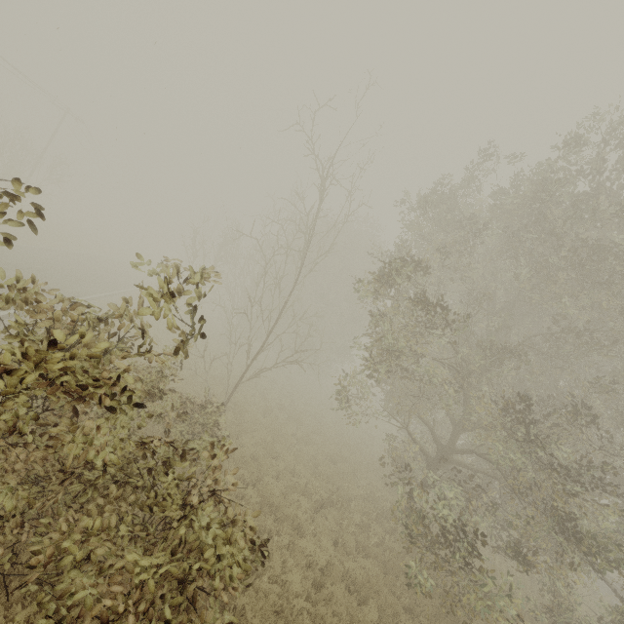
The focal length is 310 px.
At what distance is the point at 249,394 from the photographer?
17.3 meters

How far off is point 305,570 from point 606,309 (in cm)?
1108

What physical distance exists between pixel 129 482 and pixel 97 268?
30.8m

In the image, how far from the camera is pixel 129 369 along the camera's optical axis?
10.1ft

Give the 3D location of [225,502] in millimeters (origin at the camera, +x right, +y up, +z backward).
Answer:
(-1316, -2907, -4758)

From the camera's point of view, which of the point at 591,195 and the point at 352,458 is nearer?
the point at 591,195

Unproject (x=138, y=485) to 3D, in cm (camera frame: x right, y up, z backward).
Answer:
(-249, -249, -450)

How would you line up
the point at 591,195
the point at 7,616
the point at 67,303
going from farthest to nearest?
the point at 591,195 → the point at 7,616 → the point at 67,303

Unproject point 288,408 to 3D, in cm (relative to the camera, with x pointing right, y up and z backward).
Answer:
(-143, -577, -1873)

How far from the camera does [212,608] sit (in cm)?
406

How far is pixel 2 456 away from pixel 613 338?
14.8 metres

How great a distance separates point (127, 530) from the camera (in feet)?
13.3

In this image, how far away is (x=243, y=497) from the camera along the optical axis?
9.49 metres

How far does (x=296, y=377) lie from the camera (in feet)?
97.3

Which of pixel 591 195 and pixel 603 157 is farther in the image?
pixel 591 195

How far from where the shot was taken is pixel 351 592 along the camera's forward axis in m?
8.27

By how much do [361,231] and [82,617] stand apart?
3075 cm

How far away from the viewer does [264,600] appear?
6285 millimetres

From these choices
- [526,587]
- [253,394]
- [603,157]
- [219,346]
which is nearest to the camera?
[603,157]

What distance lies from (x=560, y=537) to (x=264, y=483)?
27.4 ft

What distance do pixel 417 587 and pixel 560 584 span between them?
18.4ft

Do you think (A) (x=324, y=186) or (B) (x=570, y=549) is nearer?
(B) (x=570, y=549)

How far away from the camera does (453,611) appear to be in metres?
7.90
